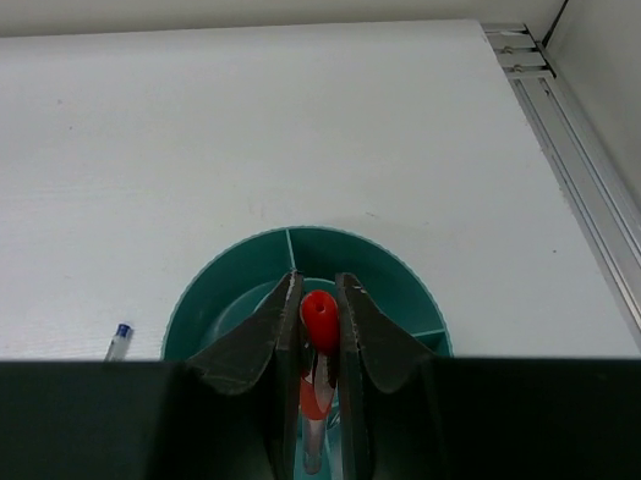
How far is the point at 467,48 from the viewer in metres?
0.50

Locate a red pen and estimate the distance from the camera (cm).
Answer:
(319, 318), 12.5 cm

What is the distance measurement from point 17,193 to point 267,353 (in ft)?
1.25

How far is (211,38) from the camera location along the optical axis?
18.85 inches

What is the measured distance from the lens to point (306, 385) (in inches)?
5.68

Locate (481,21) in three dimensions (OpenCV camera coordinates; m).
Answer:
(0.187, -0.254, 0.545)

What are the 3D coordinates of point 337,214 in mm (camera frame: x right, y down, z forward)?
(13, -21, 394)

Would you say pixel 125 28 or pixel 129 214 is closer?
pixel 129 214

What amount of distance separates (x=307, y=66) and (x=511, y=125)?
207 mm

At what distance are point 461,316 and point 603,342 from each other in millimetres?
105

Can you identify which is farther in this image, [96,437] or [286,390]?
[286,390]

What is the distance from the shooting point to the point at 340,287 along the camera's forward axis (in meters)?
0.13

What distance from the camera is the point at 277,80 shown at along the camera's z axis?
0.46 meters

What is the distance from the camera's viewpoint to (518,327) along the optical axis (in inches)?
14.19

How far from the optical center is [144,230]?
37.4 centimetres

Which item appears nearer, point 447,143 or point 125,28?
point 447,143

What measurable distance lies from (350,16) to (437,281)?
1.025 feet

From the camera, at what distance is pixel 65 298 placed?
34.4 cm

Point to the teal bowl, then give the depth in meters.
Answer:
[401,293], 0.287 meters
